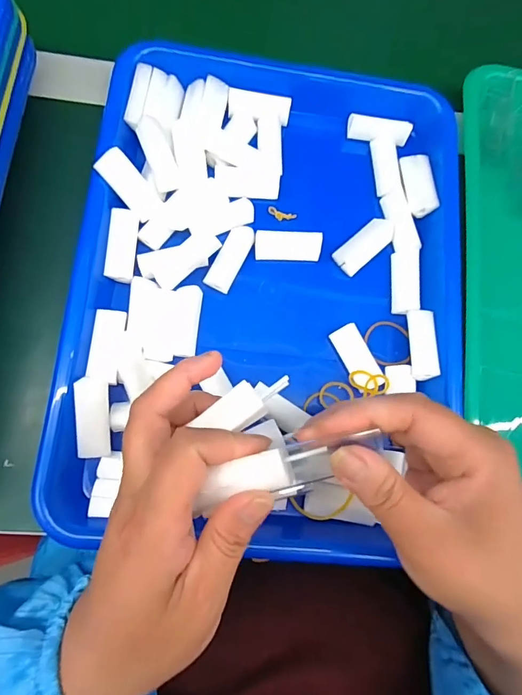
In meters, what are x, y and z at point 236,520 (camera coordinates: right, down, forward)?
(-0.010, 0.072, 0.172)

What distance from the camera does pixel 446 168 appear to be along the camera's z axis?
302 mm

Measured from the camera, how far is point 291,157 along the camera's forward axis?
315 mm

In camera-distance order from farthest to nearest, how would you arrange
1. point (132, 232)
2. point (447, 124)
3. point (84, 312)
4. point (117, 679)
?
point (447, 124), point (132, 232), point (84, 312), point (117, 679)

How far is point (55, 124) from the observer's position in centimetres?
29.7

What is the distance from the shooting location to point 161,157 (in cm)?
28.2

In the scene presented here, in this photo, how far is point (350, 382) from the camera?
0.912 ft

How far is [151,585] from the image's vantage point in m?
0.16

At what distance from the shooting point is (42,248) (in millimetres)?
304

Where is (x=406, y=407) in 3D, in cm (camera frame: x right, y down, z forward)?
(6.1, 2.5, 17.5)

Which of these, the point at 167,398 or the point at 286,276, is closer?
the point at 167,398

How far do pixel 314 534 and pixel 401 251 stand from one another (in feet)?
0.67

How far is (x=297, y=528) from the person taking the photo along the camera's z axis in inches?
10.20

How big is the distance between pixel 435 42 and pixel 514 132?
2323mm

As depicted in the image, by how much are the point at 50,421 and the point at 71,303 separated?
0.07 metres

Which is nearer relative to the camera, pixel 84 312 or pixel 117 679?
pixel 117 679

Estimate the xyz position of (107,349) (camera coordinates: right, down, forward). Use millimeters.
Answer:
(-95, 1, 256)

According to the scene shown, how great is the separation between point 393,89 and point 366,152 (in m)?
0.05

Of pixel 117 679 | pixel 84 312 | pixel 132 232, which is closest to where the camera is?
pixel 117 679

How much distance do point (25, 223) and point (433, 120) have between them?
1.004 ft

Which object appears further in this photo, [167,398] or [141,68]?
[141,68]

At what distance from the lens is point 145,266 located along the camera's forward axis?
27.4 cm

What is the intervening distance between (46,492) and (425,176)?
1.052 ft
